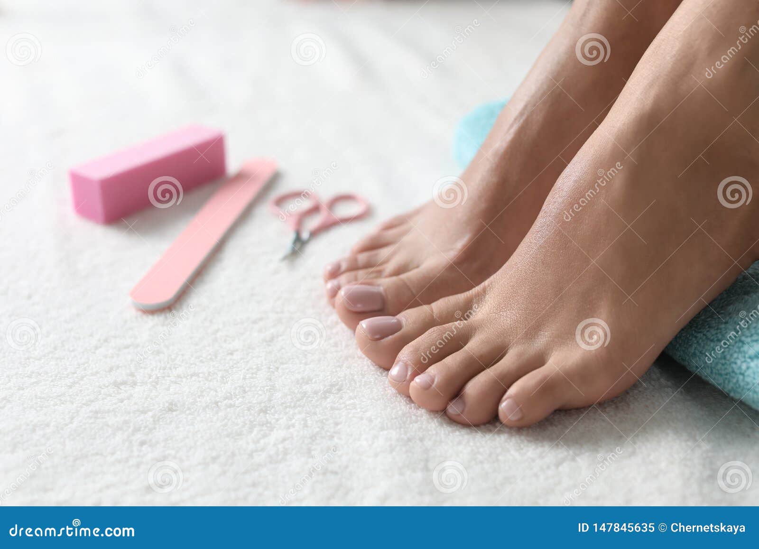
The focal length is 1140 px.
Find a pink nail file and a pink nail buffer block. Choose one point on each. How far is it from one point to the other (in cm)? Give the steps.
Pink nail file: pixel (200, 237), depth ≈ 57.6 cm
Pink nail buffer block: pixel (142, 168), depth ≈ 59.1 cm
Difference across the image ≈ 4.9 cm
Depth difference = 59.1 - 57.6 = 1.5 cm
Total distance = √(difference across the image² + depth difference²) = √(4.9² + 1.5²) = 5.1 cm
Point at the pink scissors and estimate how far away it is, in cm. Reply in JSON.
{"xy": [309, 209], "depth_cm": 60.8}
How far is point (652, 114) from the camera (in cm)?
46.9
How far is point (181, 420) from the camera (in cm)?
46.2
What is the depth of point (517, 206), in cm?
52.8
